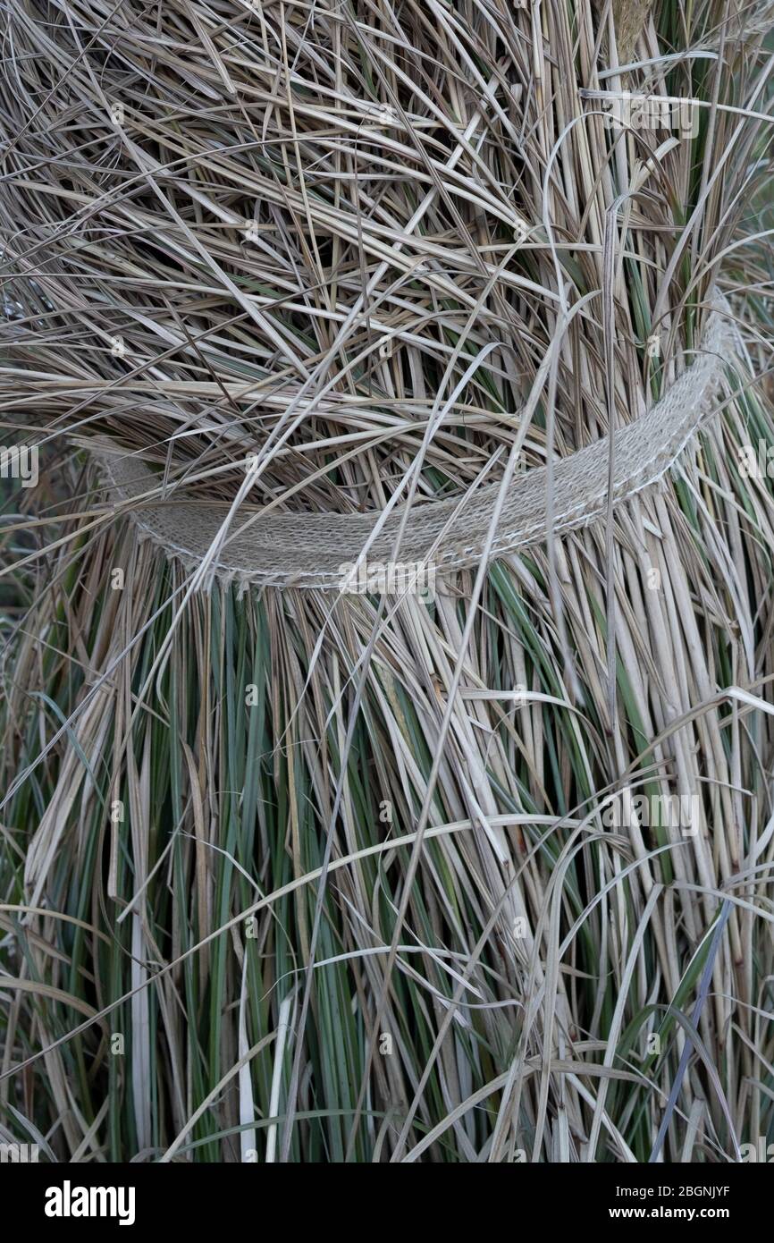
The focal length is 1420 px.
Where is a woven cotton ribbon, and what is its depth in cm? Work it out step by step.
Pixel: (440, 519)
Opposite edges: (166, 553), (709, 410)
Apparent size = √((709 - 166)² + (553 - 410)²) = 562 px
Physical size ≈ 42.0 cm
Depth = focal length · physical size / apparent size = 1420 · 42.0 / 562 = 106.1 cm
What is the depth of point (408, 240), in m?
0.991
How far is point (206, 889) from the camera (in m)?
1.073
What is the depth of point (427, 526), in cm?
104.5
